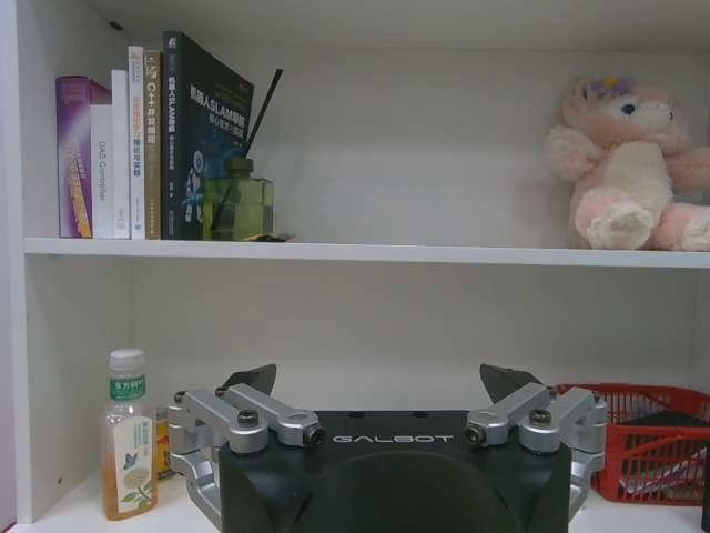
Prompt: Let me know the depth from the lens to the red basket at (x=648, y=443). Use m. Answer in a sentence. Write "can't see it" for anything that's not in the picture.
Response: Seen from the camera, the red basket at (x=648, y=443) lies at a depth of 0.56 metres.

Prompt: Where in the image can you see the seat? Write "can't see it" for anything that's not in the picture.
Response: can't see it

